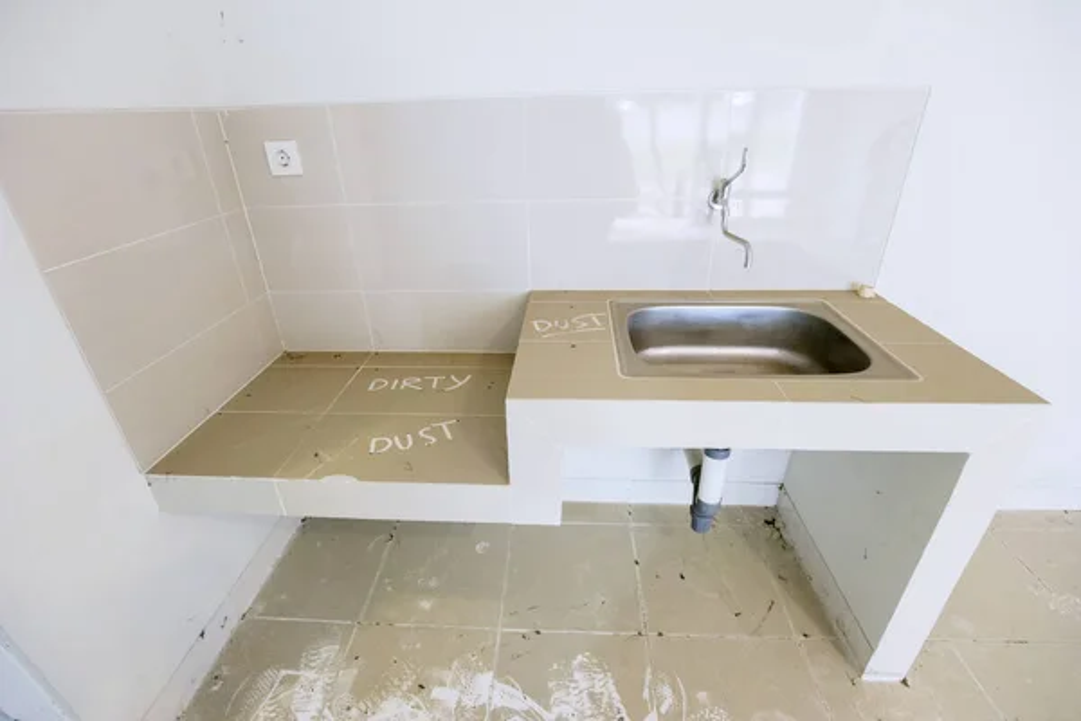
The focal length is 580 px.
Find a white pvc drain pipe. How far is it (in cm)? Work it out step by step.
Location: (708, 489)
Endpoints: (698, 532), (717, 449)
Apparent size = √((717 − 698)² + (532 − 449)²) = 85 px
Physical size ≈ 18.8 cm
Distance from the camera = focal length × physical size / apparent size = 580 × 18.8 / 85 = 128.3 cm
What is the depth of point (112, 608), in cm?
100.0
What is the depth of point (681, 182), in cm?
120.8
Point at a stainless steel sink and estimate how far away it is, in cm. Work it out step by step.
Location: (746, 341)
Endpoints: (617, 334), (912, 374)
Apparent size = √((912 − 617)² + (374 − 334)²) = 298 px
Physical size ≈ 64.6 cm
Distance from the camera = focal length × physical size / apparent size = 580 × 64.6 / 298 = 125.7 cm
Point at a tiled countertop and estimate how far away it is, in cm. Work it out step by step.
Location: (595, 370)
Endpoints: (519, 348), (1042, 399)
Apparent size = √((1042 − 519)² + (399 − 348)²) = 525 px
Physical size ≈ 91.6 cm
Distance from the camera = focal length × physical size / apparent size = 580 × 91.6 / 525 = 101.2 cm
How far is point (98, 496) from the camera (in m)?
0.975
